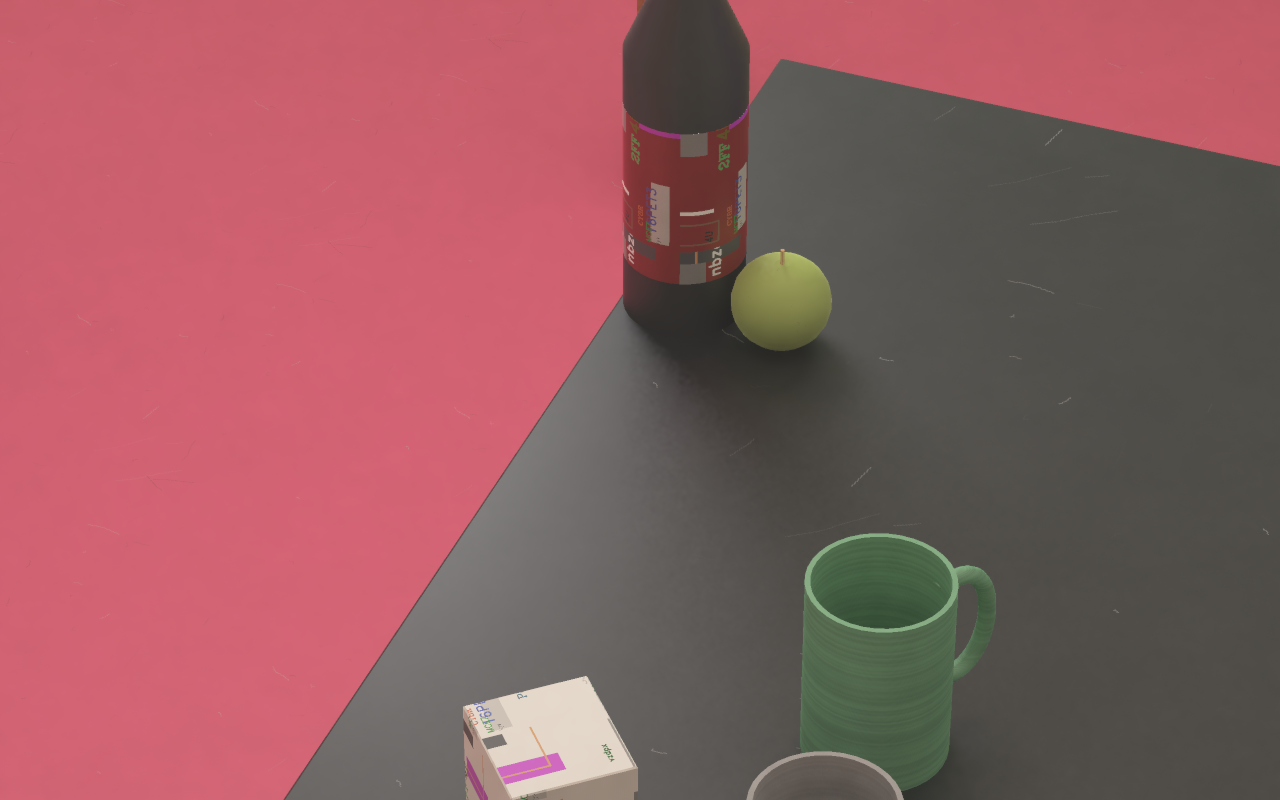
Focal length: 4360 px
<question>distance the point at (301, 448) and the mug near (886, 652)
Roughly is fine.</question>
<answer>about 1.7 metres</answer>
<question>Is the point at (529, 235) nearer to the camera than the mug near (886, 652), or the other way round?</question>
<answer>the mug near (886, 652)</answer>
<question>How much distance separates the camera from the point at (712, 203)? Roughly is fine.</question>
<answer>about 2.6 metres</answer>
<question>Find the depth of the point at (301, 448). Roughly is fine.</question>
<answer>about 3.9 metres</answer>
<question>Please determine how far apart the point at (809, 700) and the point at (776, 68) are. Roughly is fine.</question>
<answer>about 0.7 metres</answer>
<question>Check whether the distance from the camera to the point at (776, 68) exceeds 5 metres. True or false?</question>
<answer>false</answer>
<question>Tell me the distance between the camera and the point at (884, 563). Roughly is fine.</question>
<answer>about 2.4 metres</answer>
